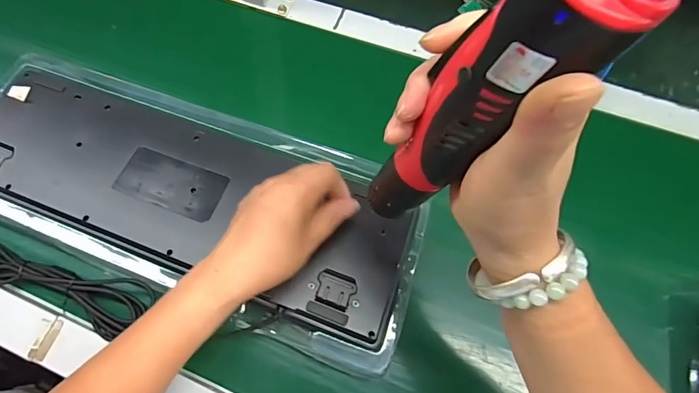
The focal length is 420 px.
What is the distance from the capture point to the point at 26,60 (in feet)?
1.399

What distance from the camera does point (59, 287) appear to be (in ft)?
1.206

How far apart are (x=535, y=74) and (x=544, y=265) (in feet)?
0.354

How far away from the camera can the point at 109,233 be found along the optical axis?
0.358 meters

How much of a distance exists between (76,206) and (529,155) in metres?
0.372

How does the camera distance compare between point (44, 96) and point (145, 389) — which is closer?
point (145, 389)

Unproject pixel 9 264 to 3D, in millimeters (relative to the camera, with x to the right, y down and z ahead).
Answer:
(-317, 64, 363)

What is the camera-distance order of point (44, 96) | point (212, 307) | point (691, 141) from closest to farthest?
point (212, 307), point (44, 96), point (691, 141)

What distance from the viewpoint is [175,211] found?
370 millimetres

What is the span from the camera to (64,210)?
35.7cm

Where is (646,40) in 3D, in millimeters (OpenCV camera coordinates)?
(331, -179, 516)

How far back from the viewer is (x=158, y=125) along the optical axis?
40.4cm

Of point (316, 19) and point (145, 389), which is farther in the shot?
point (316, 19)

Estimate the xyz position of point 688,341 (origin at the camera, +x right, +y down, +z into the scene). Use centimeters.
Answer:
(27.8, 12.0, 40.6)

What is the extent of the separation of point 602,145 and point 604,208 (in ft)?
0.246

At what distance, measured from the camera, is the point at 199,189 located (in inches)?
15.09

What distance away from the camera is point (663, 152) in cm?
49.6

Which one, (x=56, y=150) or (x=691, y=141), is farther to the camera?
(x=691, y=141)

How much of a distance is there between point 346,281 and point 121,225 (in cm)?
20.5

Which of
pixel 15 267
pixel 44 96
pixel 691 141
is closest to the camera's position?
pixel 15 267

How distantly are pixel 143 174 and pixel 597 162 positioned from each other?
1.713ft

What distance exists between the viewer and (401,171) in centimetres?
24.4

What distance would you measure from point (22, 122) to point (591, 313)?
49.8 centimetres
